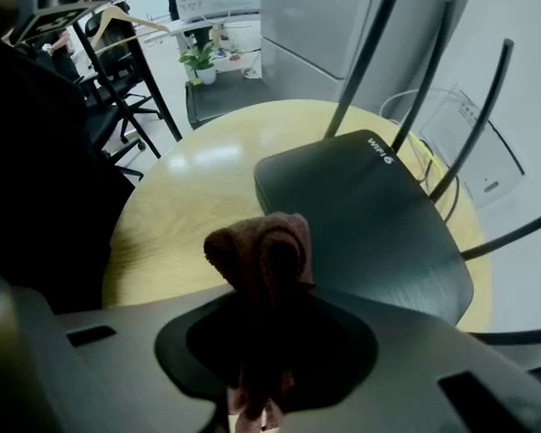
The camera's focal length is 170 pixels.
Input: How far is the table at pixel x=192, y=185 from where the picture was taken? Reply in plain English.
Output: Measured from the camera, the table at pixel x=192, y=185 is 20.6 cm away.
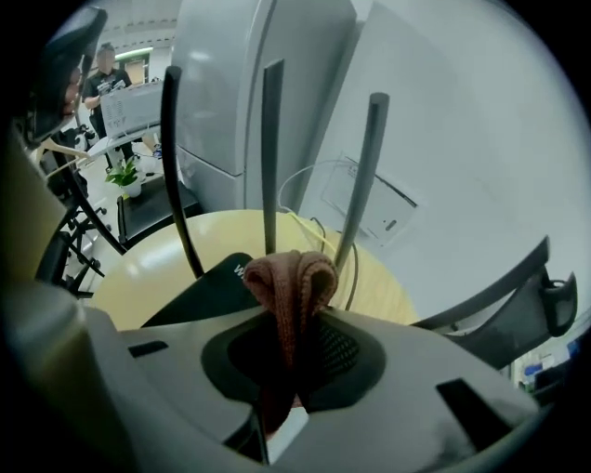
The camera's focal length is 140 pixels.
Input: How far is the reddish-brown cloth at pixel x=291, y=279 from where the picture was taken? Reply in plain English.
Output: Measured from the camera, the reddish-brown cloth at pixel x=291, y=279 is 8.3 cm away.
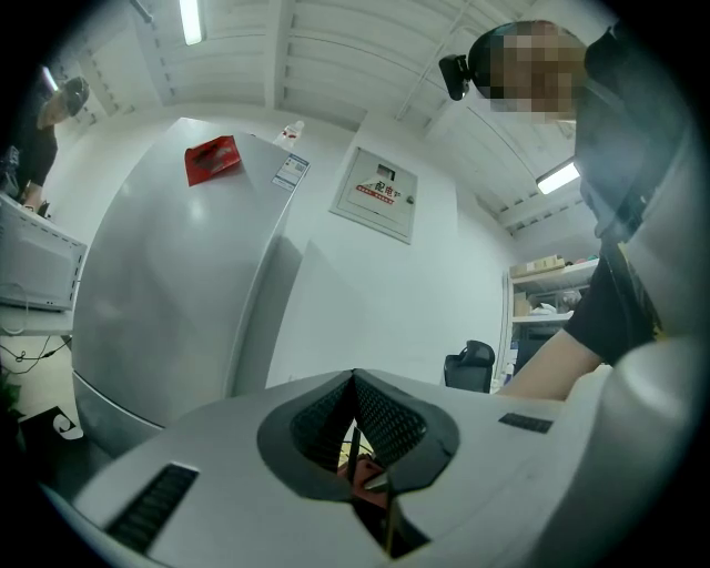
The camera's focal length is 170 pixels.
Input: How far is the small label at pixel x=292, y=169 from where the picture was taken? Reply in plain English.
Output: Measured from the camera, the small label at pixel x=292, y=169 is 41.9 cm away.
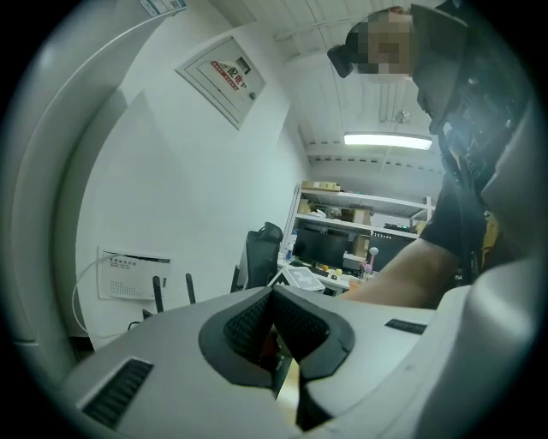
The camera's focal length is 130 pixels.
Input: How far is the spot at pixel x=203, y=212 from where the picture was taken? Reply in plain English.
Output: Measured from the camera, the spot at pixel x=203, y=212 is 60.9 cm away.
